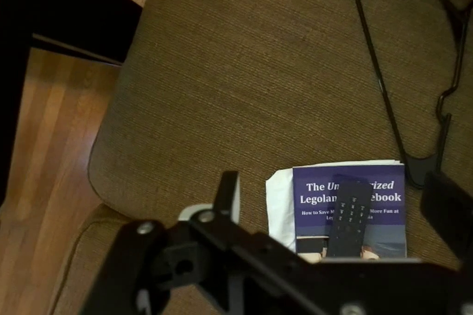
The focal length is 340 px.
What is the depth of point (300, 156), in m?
0.50
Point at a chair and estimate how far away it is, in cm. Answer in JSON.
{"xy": [243, 97], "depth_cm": 50.3}
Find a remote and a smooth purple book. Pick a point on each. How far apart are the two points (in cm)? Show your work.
Remote: pixel (350, 222), depth ≈ 46.2 cm
Smooth purple book: pixel (315, 208), depth ≈ 48.6 cm
Gap in the image plane ≈ 4.6 cm
Depth gap = 48.6 − 46.2 = 2.4 cm
Total distance = √(gap in the image plane² + depth gap²) = √(4.6² + 2.4²) = 5.2 cm
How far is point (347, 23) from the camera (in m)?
0.49
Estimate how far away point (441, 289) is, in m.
0.09
